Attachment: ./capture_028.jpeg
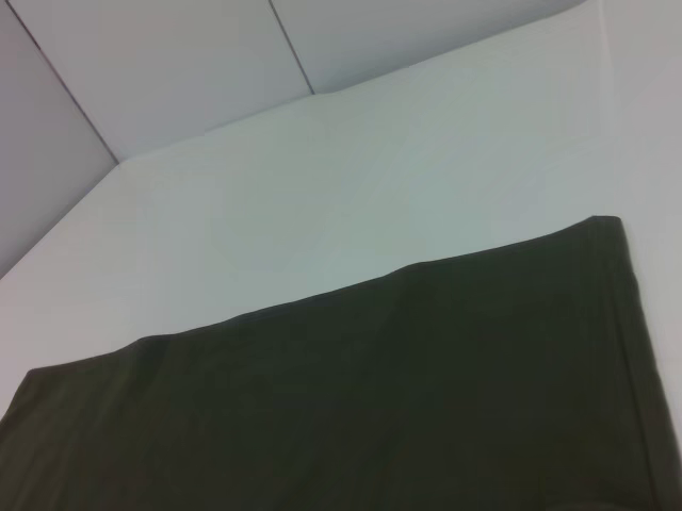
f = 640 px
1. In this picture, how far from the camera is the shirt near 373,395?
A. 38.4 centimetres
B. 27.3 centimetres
A. 38.4 centimetres
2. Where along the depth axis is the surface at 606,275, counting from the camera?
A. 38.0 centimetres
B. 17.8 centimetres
A. 38.0 centimetres
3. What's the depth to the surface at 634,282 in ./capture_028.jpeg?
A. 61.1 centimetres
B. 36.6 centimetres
B. 36.6 centimetres
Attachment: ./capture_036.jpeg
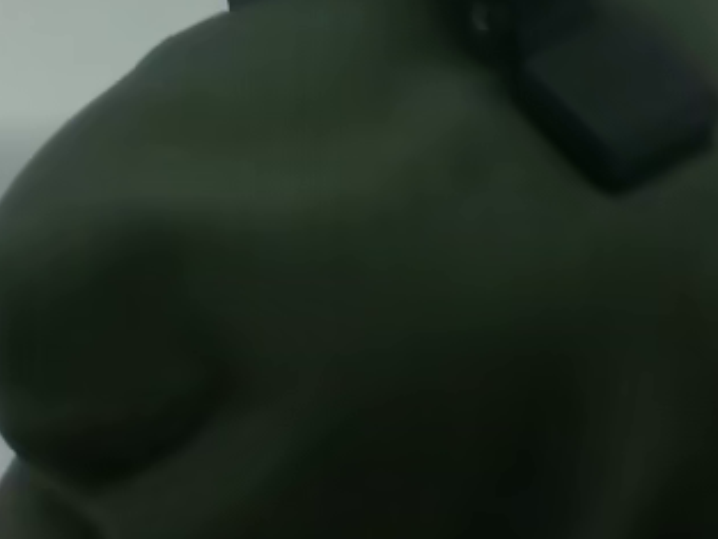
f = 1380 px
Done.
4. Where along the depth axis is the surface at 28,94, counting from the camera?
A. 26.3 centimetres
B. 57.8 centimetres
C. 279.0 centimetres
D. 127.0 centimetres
B. 57.8 centimetres
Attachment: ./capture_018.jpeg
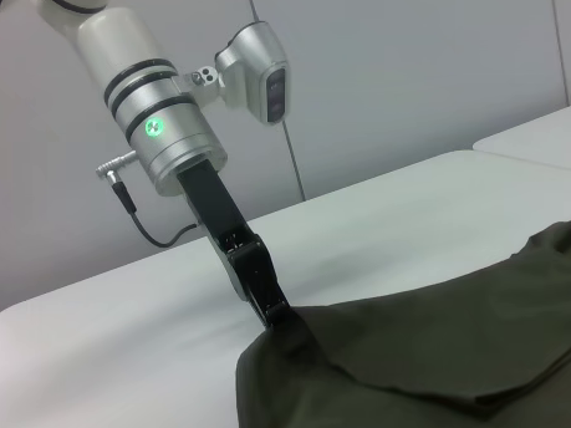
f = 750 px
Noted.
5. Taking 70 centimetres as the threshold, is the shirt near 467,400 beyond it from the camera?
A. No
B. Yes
A. No
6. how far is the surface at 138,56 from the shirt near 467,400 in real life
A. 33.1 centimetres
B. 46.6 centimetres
A. 33.1 centimetres
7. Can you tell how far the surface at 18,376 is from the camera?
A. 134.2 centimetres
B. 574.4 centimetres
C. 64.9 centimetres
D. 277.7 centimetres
C. 64.9 centimetres
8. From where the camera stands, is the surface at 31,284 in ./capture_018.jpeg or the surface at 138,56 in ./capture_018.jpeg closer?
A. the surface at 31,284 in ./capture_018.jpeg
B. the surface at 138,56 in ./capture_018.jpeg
B. the surface at 138,56 in ./capture_018.jpeg
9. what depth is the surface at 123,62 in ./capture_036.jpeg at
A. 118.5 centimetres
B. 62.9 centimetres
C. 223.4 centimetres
B. 62.9 centimetres
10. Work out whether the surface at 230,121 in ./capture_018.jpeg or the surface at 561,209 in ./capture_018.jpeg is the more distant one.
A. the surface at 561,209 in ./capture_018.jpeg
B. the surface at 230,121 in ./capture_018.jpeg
B. the surface at 230,121 in ./capture_018.jpeg
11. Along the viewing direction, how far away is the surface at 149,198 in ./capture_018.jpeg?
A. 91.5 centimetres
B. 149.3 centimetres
A. 91.5 centimetres
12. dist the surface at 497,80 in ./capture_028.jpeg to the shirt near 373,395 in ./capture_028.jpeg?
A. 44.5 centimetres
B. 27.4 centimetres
A. 44.5 centimetres
